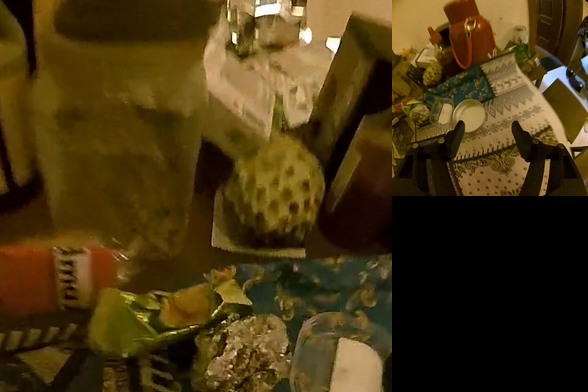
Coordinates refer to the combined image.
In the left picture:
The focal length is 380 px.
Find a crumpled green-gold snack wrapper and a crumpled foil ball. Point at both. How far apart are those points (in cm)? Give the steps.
Crumpled green-gold snack wrapper: at (168, 319), depth: about 18.5 cm
Crumpled foil ball: at (242, 362), depth: about 18.0 cm
Difference in the image plane: about 4.2 cm
Depth difference = 18.5 - 18.0 = 0.5 cm
Straight-line distance = sqrt(difference in the image plane^2 + depth difference^2) = sqrt(4.2^2 + 0.5^2) = 4.2 cm
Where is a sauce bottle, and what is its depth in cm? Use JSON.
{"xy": [390, 155], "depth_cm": 24.0}
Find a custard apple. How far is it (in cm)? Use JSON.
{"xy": [279, 192], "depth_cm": 24.2}
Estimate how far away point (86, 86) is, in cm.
14.8
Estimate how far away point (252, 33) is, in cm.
36.0
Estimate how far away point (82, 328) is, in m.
0.18
